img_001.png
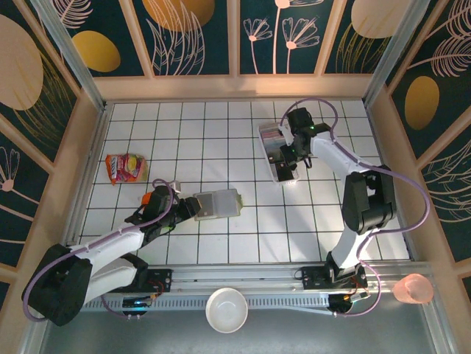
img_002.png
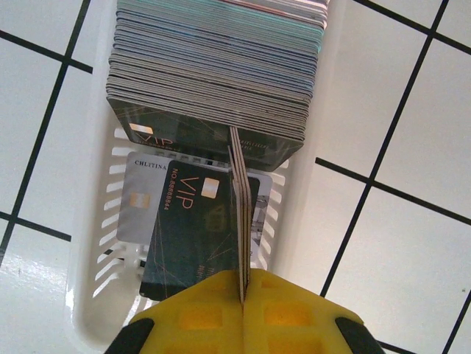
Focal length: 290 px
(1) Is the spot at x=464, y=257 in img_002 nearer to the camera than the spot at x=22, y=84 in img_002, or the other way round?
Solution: the spot at x=22, y=84 in img_002
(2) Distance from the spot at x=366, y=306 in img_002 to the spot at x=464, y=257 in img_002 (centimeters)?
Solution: around 7.5 cm
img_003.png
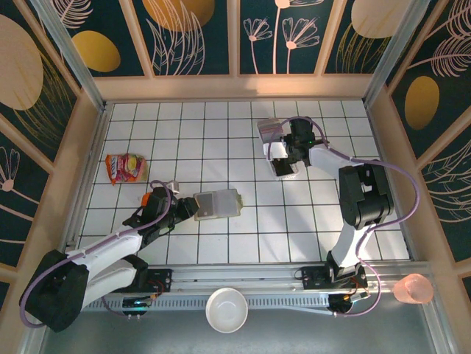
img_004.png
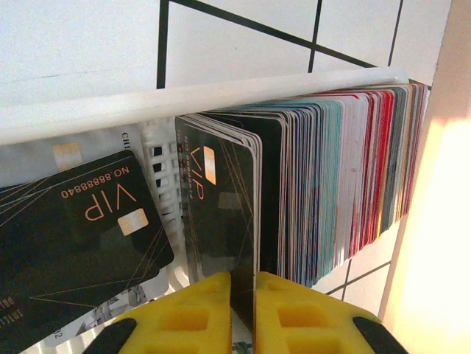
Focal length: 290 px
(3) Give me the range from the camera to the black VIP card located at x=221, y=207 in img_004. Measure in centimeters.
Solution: around 9.6 cm
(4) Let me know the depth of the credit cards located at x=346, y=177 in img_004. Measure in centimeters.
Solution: around 12.3 cm
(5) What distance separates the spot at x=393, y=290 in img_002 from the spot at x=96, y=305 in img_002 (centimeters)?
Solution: around 18.7 cm
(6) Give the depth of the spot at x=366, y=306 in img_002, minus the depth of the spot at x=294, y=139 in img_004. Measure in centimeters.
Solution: 9.9 cm
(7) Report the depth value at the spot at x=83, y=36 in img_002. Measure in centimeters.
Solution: around 16.7 cm
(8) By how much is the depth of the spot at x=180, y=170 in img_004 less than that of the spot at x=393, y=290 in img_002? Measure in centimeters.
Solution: 6.9 cm
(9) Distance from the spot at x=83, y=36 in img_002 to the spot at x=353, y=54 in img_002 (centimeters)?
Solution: around 16.1 cm
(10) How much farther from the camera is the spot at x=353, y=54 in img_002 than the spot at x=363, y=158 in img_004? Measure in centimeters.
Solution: 4.8 cm
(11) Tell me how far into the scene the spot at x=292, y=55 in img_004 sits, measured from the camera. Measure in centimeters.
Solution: around 17.2 cm
